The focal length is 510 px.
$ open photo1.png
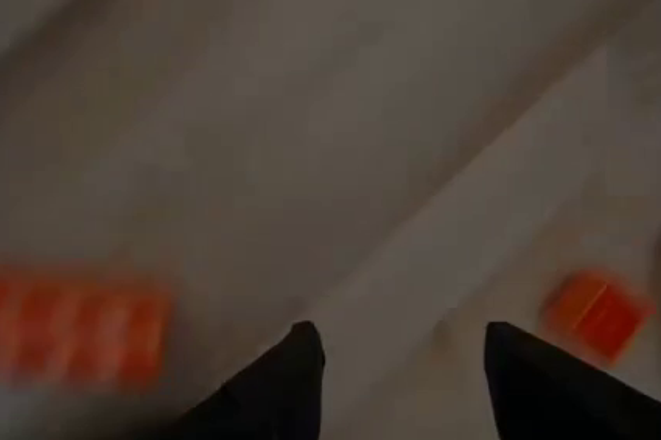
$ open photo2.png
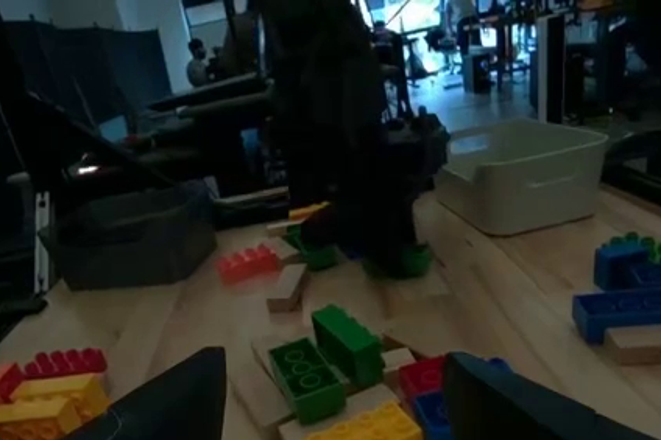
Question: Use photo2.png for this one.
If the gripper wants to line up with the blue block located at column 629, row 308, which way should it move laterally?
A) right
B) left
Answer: A

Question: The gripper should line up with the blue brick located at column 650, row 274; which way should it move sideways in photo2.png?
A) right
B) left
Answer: A

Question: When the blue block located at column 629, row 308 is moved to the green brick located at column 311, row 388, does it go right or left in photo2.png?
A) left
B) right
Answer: A

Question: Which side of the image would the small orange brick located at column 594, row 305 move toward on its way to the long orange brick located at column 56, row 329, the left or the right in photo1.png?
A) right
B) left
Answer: B

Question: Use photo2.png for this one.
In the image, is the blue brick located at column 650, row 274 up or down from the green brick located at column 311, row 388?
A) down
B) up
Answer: B

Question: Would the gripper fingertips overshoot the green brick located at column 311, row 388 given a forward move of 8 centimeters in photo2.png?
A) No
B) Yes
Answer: A

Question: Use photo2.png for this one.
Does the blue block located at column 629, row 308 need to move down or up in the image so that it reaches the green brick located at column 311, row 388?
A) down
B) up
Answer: A

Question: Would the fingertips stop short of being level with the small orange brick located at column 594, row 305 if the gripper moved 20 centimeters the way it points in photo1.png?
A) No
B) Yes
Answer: A

